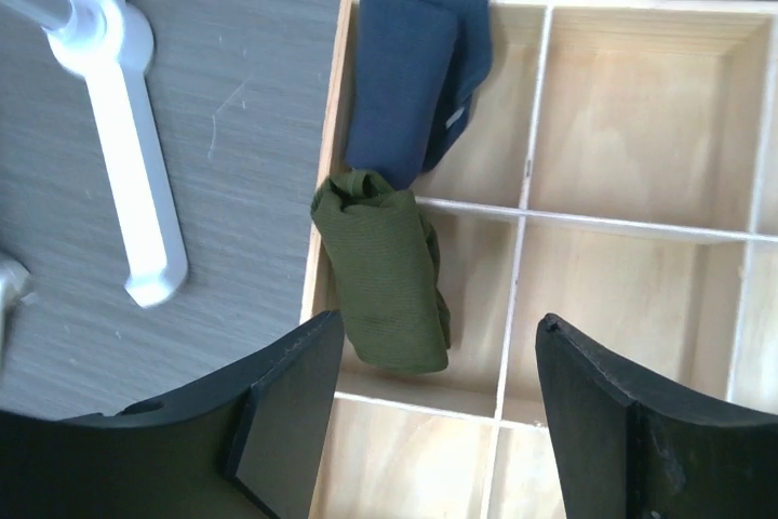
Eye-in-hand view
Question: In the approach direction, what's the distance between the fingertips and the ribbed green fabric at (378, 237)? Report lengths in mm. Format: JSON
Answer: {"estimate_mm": 73}

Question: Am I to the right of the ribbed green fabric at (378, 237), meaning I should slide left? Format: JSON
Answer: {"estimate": true}

